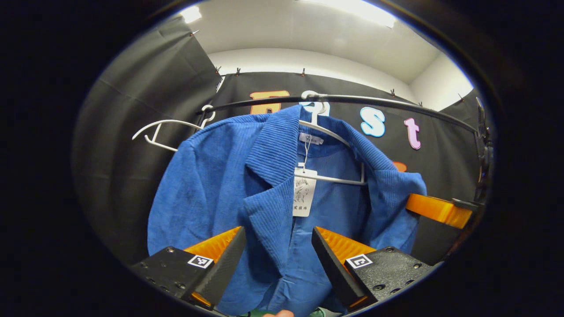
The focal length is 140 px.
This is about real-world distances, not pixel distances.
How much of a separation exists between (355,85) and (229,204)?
1.133 m

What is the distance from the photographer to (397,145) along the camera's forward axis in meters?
0.657

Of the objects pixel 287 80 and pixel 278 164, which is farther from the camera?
pixel 287 80

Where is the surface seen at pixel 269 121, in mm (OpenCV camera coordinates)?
(-17, -63, 194)

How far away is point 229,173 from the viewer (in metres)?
0.162

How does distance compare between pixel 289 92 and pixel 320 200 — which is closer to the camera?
pixel 320 200

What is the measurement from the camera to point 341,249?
0.284 feet

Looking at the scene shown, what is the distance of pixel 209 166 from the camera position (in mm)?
162

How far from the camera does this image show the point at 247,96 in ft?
2.732

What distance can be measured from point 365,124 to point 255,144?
0.787 m

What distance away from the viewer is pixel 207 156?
0.162 metres

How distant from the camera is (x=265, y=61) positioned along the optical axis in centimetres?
114.3

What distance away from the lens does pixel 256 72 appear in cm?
88.2

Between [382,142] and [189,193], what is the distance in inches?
36.37

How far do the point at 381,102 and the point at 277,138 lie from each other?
21.5 cm

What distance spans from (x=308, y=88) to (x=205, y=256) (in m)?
0.997

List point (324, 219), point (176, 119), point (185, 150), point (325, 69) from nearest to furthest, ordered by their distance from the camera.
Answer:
point (185, 150) → point (324, 219) → point (176, 119) → point (325, 69)

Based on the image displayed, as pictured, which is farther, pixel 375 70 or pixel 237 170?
pixel 375 70

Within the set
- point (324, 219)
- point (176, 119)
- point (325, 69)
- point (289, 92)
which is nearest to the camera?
point (324, 219)

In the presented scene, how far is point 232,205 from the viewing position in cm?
15.5

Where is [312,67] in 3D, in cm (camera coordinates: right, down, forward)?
(31.3, -108.8, 112.0)

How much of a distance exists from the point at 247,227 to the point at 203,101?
3.112 ft

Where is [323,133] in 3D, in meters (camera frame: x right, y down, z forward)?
(0.073, -0.054, 0.235)
